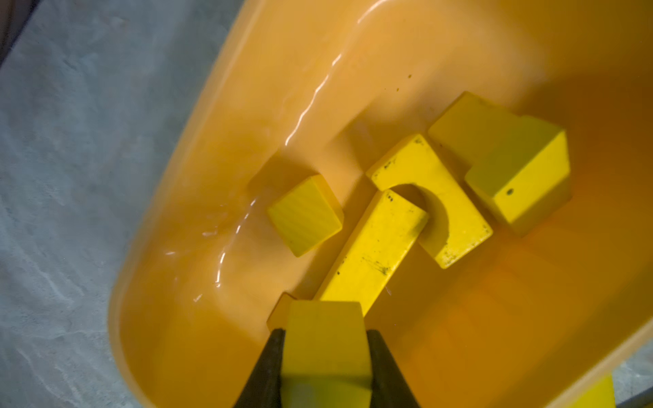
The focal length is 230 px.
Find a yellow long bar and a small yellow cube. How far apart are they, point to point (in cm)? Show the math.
Yellow long bar: at (374, 254), depth ≈ 12.7 cm
Small yellow cube: at (305, 215), depth ≈ 11.8 cm
Difference across the image ≈ 4.3 cm
Depth difference = 12.7 − 11.8 = 0.9 cm
Straight-line distance = √(difference across the image² + depth difference²) = √(4.3² + 0.9²) = 4.4 cm
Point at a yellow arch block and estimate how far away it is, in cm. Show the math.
Location: (455, 212)
Edges: (391, 150), (468, 251)
Apparent size = √((468 − 391)² + (251 − 150)²) = 127 px
True size ≈ 6.1 cm
Depth = focal length × true size ÷ apparent size = 230 × 6.1 ÷ 127 = 11.0 cm
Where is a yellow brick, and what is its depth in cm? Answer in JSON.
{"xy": [522, 179], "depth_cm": 9.6}
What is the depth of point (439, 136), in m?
0.120
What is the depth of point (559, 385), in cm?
8.7
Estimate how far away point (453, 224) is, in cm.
11.3
